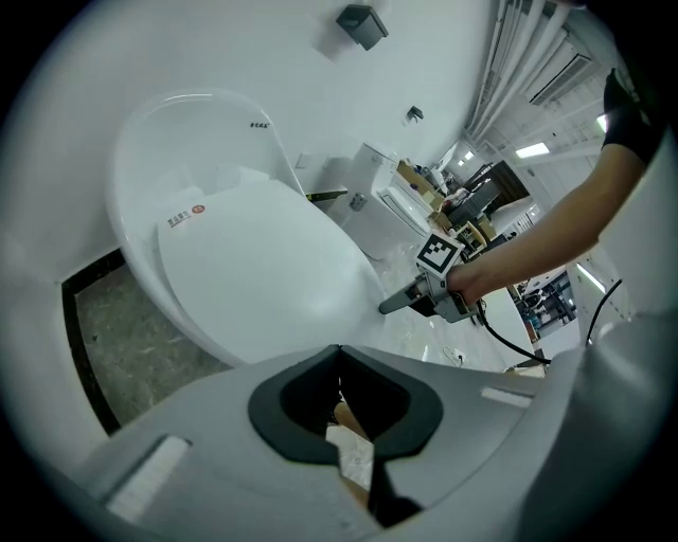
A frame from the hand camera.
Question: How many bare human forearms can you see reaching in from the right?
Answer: There is one bare forearm reaching in from the right.

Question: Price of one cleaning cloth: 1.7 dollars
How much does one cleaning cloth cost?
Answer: One cleaning cloth costs 1.7 dollars.

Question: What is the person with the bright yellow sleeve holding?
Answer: The sleeve is actually dark, not bright yellow, and the person is holding a handheld device with a square patterned marker on it.

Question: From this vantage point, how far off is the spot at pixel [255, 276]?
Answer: From where the picture was taken, the spot at pixel [255, 276] is about 22.0 centimeters away.

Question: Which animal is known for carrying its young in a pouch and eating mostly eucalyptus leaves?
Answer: The koala carries its young in a pouch and eats mostly eucalyptus leaves.

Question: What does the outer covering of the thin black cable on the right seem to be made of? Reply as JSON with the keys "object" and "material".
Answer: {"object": "black cable covering", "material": "plastic or rubber"}

